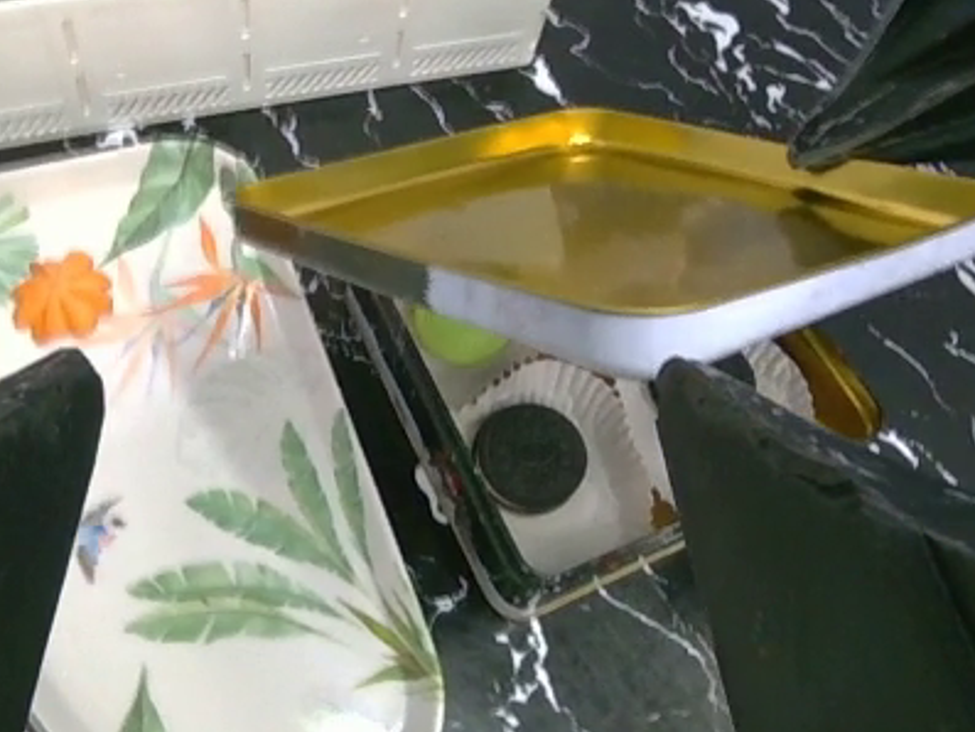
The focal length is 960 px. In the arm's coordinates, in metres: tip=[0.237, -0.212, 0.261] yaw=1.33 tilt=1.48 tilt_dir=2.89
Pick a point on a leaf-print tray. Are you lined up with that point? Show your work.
Leaf-print tray: at (241, 681)
Going straight down, the gripper lands at: (325, 696)
Offset right in the image ≈ -0.031 m
Offset up in the image ≈ 0.004 m
Image right, in the arm's axes = (cos(yaw), sin(yaw)) = (cos(1.33), sin(1.33)) = (0.238, 0.971)
Image up, in the arm's axes = (-sin(yaw), cos(yaw)) = (-0.971, 0.238)
Move = offset right × image right + offset up × image up = -0.031 × (0.238, 0.971) + 0.004 × (-0.971, 0.238) = (-0.011, -0.029) m
Target = tip + move = (0.237, -0.212) + (-0.011, -0.029) = (0.226, -0.241) m
Length of the move = √((-0.011)² + (-0.029)²) = 0.031 m
Lined up (within 0.02 m)? 0.031 ≥ 0.02, so no
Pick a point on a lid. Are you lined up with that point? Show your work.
Lid: at (625, 244)
Going straight down, the gripper lands at: (325, 696)
Offset right in the image ≈ 0.075 m
Offset up in the image ≈ 0.092 m
Image right, in the arm's axes = (cos(yaw), sin(yaw)) = (cos(1.33), sin(1.33)) = (0.238, 0.971)
Image up, in the arm's axes = (-sin(yaw), cos(yaw)) = (-0.971, 0.238)
Move = offset right × image right + offset up × image up = 0.075 × (0.238, 0.971) + 0.092 × (-0.971, 0.238) = (-0.071, 0.095) m
Target = tip + move = (0.237, -0.212) + (-0.071, 0.095) = (0.166, -0.117) m
Length of the move = √((-0.071)² + 0.095²) = 0.119 m
Lined up (within 0.02 m)? 0.119 ≥ 0.02, so no
